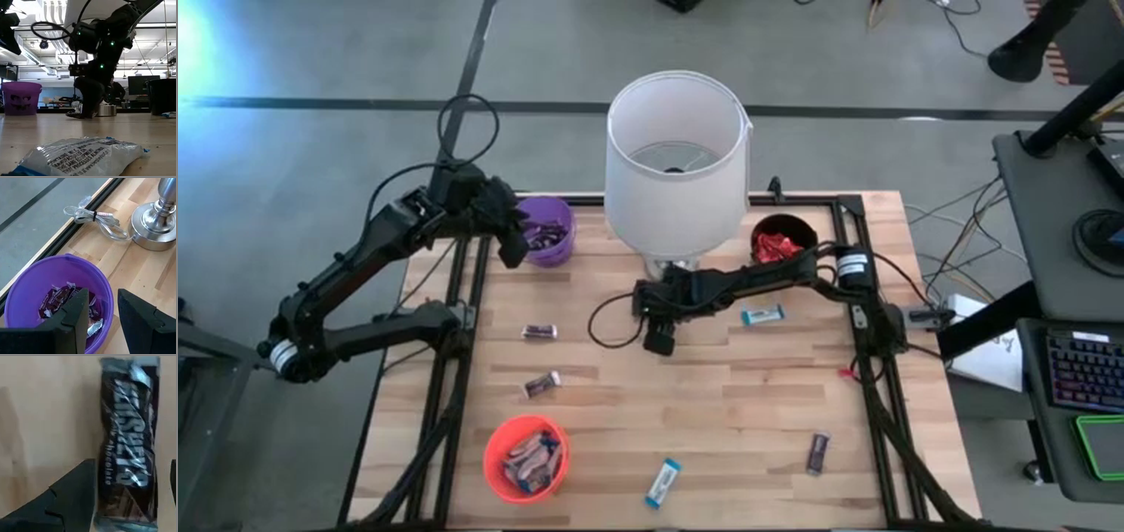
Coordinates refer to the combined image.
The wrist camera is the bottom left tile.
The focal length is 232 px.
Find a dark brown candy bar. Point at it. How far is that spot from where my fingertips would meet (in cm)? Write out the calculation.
Where the fingertips would meet: at (139, 473), depth ≈ 10.9 cm
Dark brown candy bar: at (129, 413), depth ≈ 10.4 cm
Forward = object depth - fingertip depth = 10.4 - 10.9 = -0.5 cm
Right of the fingertips ≈ -0.5 cm
Down from the fingertips ≈ -2.8 cm
Straight-line distance = sqrt(forward^2 + right^2 + down^2) = sqrt((-0.5)^2 + (-0.5)^2 + (-2.8)^2) = 2.9 cm
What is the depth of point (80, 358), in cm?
11.9
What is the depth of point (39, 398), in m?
0.114
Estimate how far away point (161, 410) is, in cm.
12.4
